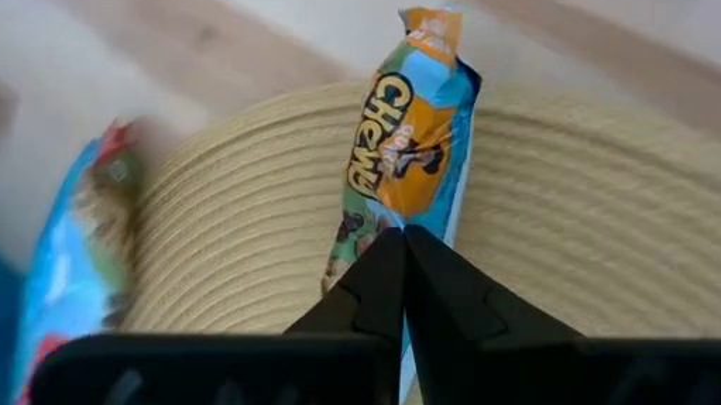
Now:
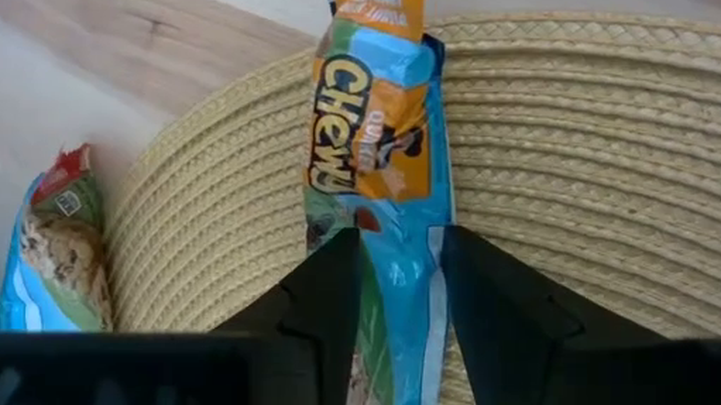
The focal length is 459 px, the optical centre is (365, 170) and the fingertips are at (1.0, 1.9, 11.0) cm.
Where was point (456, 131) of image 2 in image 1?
[474, 173]
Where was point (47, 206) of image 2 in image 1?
[102, 171]
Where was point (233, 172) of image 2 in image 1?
[273, 170]
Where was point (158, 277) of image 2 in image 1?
[185, 247]
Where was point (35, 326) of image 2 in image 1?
[63, 276]
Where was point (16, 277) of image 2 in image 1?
[58, 230]
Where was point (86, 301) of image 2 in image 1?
[115, 260]
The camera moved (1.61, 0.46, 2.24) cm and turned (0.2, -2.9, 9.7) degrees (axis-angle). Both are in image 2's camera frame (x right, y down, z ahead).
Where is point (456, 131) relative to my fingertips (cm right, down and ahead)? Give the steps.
Match in image 1: (474, 173)
Lens distortion: small
With the camera's turn undone = (474, 173) rotated by (-0.2, 2.9, -9.7) degrees = (498, 154)
Disparity in x = 498 - 456 = 42 px
Pixels from centre = 498 - 365 = 133 px
Depth = (focal length · move right - pixels from centre · move ahead) / disparity = (459 · 1.61 - 133 · 2.24) / 42 = (738.99 - 297.92) / 42 = 441.07 / 42 = 10.5 cm
Right of the camera = (x - centre x) · depth / focal length = (456 - 365) · 10.5 / 459 = 2.1 cm
Down from the camera = (y - centre y) · depth / focal length = (131 - 170) · 10.5 / 459 = -0.9 cm
From the fingertips = (right, down, depth) - fingertips = (2.1, -0.9, 10.5) - (1.0, 1.9, 11.0) = (1.1, -2.8, -0.5) cm
Would the fingertips close on that exact spot? no
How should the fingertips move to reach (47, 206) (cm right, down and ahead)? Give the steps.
Match in image 1: (102, 171)
Lens distortion: small
With the camera's turn undone = (102, 171) rotated by (-0.2, 2.9, -9.7) degrees = (136, 214)
Disparity in x = 136 - 47 = 89 px
Pixels from centre = 136 - 365 = -229 px
Depth = (focal length · move right - pixels from centre · move ahead) / disparity = (459 · 1.61 - (-229) · 2.24) / 89 = (738.99 - (-512.96)) / 89 = 1251.95 / 89 = 14.1 cm
Right of the camera = (x - centre x) · depth / focal length = (47 - 365) · 14.1 / 459 = -9.8 cm
Down from the camera = (y - centre y) · depth / focal length = (206 - 170) · 14.1 / 459 = 1.1 cm
From the fingertips = (right, down, depth) - fingertips = (-9.8, 1.1, 14.1) - (1.0, 1.9, 11.0) = (-10.8, -0.8, 3.1) cm
Would the fingertips close on that exact spot? no
